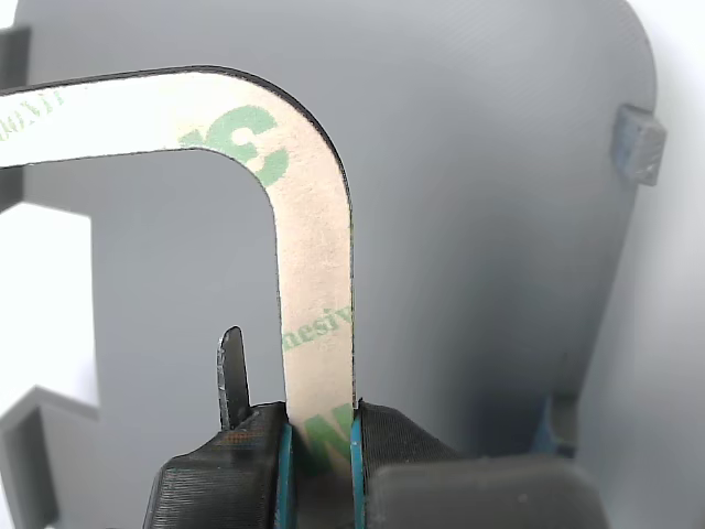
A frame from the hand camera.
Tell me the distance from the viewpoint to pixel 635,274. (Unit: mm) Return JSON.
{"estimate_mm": 202}
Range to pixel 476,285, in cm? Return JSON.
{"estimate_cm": 18.4}
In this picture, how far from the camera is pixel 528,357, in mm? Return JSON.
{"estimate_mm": 188}
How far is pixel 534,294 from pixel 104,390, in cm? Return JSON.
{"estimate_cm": 13.7}
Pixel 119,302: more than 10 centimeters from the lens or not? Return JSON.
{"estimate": true}
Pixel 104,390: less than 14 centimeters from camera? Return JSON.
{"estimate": false}
